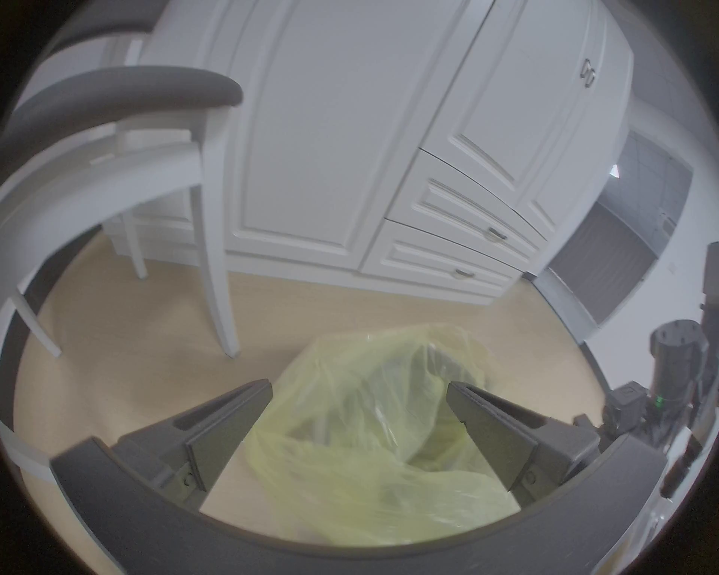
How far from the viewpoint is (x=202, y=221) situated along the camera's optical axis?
0.155 m

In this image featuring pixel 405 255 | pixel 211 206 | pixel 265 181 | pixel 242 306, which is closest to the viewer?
pixel 211 206

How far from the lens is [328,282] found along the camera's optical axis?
0.606 m

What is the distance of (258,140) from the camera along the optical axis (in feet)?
0.939

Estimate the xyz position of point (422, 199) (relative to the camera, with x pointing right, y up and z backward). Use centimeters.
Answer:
(15.5, 21.8, -43.9)

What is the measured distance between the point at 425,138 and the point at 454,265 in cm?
43.0

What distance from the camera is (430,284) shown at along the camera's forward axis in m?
0.700

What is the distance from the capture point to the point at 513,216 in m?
0.512

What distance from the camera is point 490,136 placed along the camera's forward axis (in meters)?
0.331

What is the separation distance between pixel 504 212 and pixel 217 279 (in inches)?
28.77

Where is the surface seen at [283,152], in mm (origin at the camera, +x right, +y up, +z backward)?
(-147, 264, -315)

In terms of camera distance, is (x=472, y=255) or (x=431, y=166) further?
(x=472, y=255)

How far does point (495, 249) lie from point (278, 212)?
71.2 centimetres

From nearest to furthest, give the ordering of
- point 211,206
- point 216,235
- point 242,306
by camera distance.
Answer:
point 211,206 → point 216,235 → point 242,306

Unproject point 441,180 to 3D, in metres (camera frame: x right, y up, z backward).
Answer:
(0.196, 0.258, -0.407)

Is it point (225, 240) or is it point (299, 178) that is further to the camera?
point (225, 240)

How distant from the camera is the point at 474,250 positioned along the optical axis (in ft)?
1.949

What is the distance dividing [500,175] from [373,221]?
381mm

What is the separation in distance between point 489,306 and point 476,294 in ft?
0.749

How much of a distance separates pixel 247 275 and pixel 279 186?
0.921 ft

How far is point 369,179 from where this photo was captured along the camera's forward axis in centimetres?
38.8

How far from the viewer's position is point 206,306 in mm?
400

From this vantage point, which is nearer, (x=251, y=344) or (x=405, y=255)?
(x=251, y=344)
